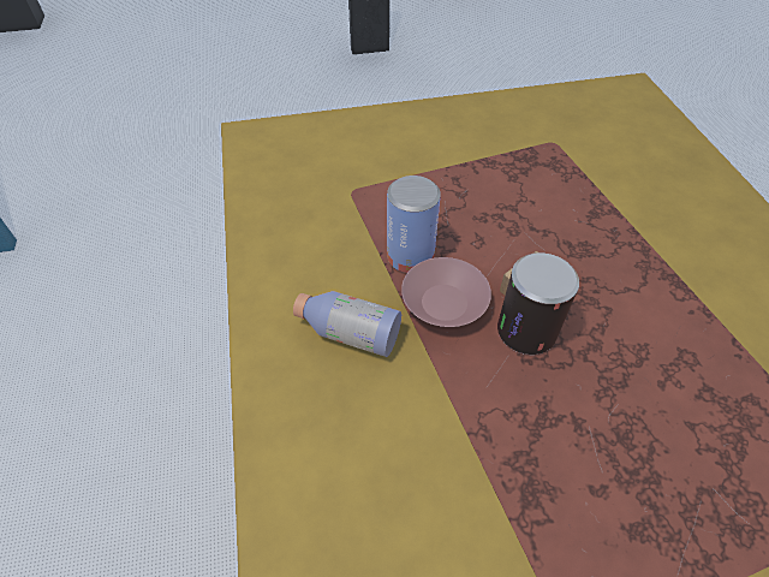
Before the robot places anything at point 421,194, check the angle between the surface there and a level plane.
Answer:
Roughly 0 deg
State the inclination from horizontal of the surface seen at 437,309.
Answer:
Roughly 0 deg
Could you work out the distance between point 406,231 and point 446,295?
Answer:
Roughly 0.101 m
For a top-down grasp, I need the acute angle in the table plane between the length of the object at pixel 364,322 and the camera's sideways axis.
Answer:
Roughly 21 deg
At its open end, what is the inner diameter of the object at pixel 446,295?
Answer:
Roughly 0.110 m
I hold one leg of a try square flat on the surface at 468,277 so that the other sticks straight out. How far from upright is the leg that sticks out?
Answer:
Roughly 43 deg
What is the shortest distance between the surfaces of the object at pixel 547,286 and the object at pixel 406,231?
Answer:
Roughly 0.120 m
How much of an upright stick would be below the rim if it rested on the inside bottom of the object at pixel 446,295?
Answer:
Roughly 0.024 m
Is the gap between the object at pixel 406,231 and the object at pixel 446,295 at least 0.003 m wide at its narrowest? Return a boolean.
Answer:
True
